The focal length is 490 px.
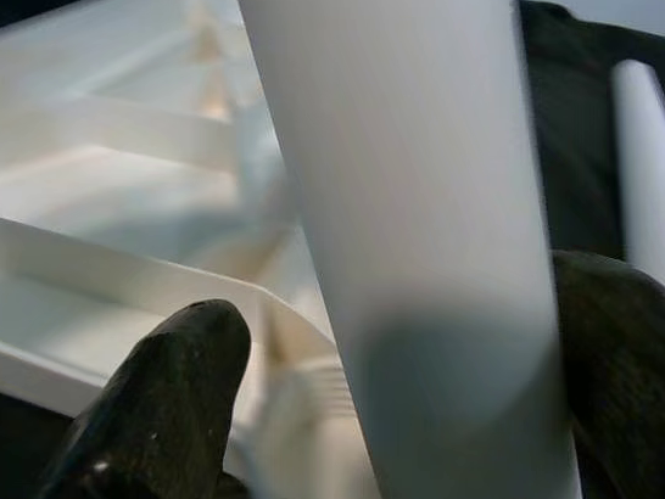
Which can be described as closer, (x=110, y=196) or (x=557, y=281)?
(x=557, y=281)

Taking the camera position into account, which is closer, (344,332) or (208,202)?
(344,332)

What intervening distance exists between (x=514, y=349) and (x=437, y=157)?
0.098ft

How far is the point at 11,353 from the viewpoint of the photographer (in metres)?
0.156

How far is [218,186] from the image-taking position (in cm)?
26.9

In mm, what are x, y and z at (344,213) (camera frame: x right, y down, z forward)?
(2, -5, 68)

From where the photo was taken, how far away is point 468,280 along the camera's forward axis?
0.224ft

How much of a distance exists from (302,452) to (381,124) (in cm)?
12.2

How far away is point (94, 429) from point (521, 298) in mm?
60

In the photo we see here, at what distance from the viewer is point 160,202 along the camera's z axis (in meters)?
0.254

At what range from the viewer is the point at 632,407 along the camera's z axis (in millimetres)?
63

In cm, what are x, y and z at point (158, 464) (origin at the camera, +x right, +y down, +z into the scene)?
(-2.2, 2.7, 6.2)

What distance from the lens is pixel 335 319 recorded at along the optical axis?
7.7 centimetres

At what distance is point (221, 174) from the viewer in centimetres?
27.8

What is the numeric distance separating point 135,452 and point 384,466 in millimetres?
40

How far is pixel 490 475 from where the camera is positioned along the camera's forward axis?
3.00 inches

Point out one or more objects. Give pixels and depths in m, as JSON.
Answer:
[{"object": "leg", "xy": [419, 256], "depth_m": 0.068}]

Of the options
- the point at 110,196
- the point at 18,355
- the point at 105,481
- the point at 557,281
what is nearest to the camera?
the point at 105,481
